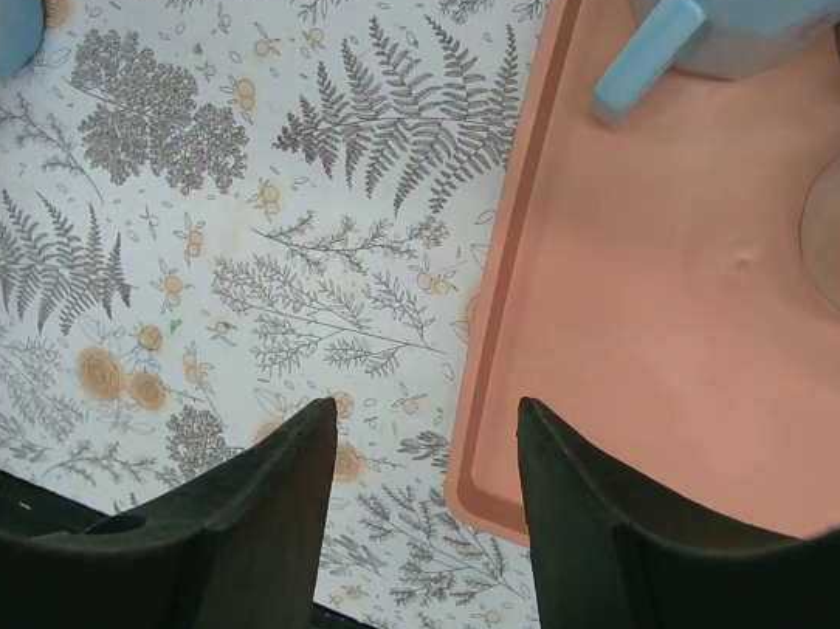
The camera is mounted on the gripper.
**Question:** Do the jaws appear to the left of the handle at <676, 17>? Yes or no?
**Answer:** yes

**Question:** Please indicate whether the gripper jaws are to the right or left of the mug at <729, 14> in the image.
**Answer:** left

